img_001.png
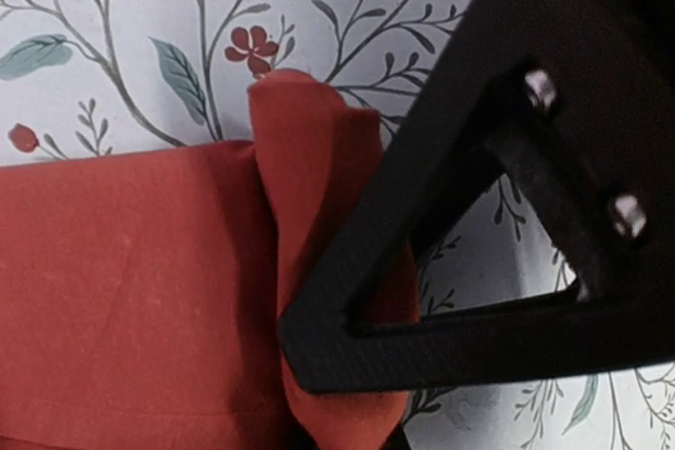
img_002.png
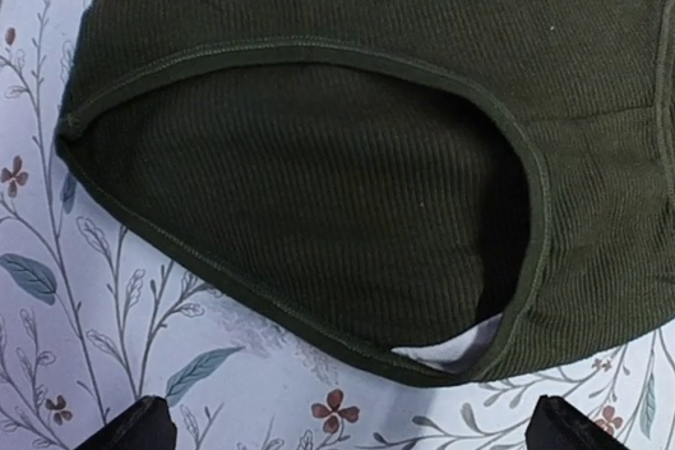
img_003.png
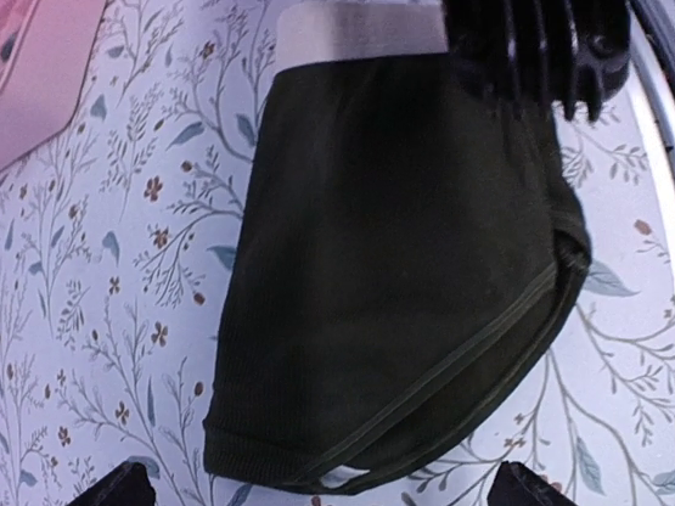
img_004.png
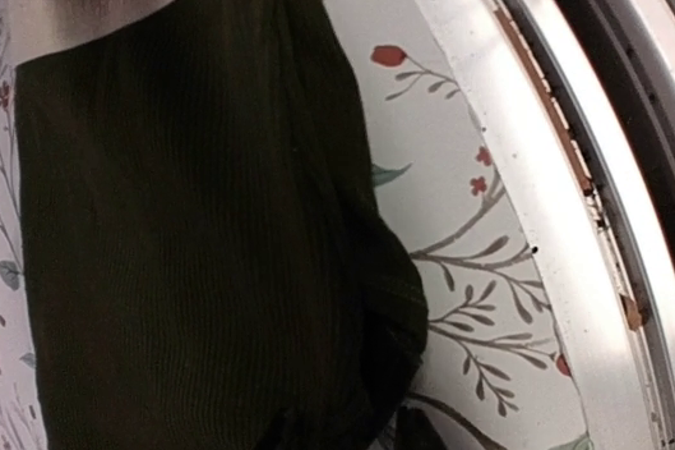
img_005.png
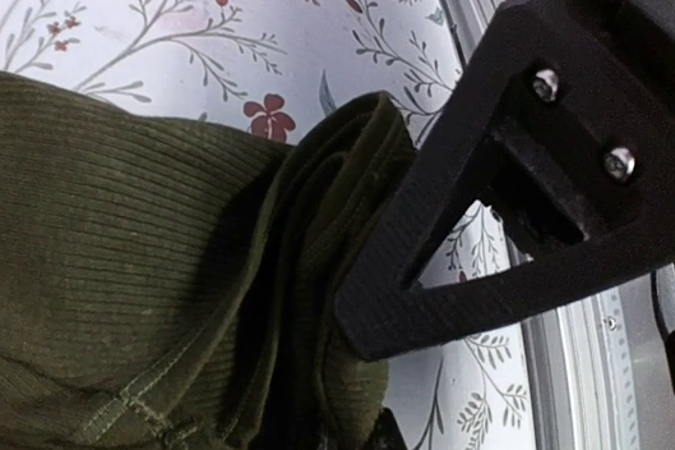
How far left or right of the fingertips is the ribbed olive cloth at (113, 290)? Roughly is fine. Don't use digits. Left four centimetres
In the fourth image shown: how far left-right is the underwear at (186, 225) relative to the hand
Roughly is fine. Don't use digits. Left four centimetres
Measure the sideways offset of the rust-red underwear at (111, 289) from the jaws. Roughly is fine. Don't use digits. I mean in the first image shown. Left five centimetres
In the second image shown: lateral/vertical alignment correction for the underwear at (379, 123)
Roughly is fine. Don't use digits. Right one centimetre, up six centimetres
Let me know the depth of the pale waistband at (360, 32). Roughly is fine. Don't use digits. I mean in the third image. Eighteen centimetres
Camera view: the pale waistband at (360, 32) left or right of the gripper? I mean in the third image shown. Right
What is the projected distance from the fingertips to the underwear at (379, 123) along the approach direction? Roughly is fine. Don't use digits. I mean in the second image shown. Six centimetres
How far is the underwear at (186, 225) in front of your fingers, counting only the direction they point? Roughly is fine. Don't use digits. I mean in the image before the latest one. Three centimetres
